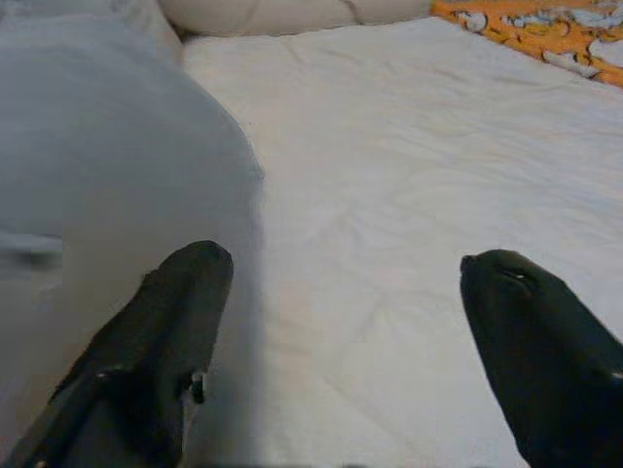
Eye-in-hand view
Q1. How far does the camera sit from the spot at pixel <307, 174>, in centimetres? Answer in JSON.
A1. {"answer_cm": 46}

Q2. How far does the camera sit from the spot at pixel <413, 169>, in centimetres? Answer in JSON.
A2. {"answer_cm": 46}

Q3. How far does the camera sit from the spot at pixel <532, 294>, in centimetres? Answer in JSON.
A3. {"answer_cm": 7}

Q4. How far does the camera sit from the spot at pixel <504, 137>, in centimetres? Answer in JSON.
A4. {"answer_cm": 53}

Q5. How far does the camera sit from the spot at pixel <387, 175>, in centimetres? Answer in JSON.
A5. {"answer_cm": 46}

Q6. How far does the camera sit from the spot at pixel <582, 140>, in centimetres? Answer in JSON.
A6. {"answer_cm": 53}

